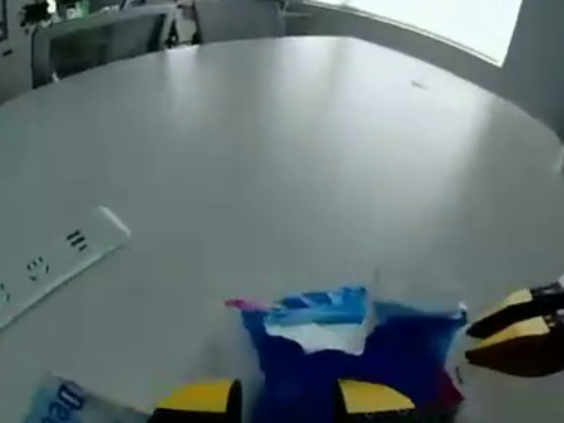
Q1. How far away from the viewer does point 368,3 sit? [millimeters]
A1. 1730

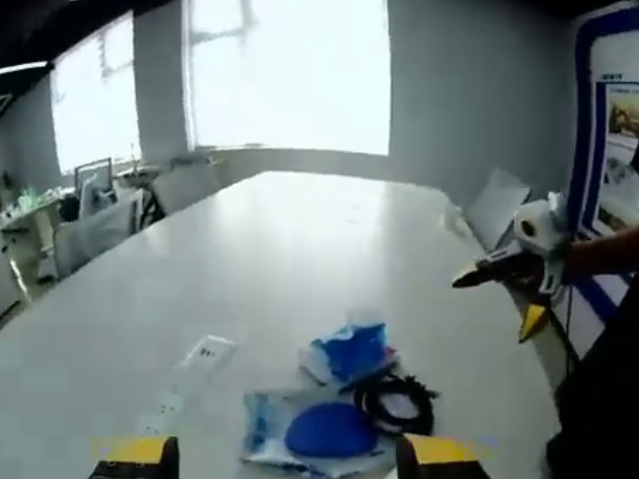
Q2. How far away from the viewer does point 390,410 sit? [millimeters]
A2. 331

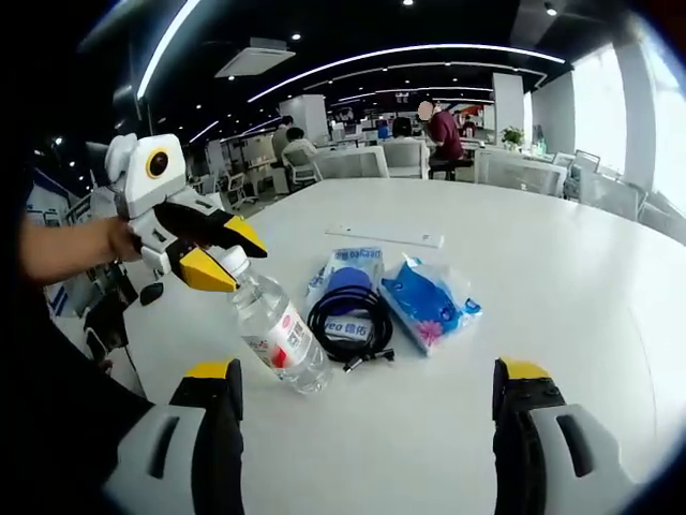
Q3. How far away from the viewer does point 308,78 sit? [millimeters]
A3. 4110

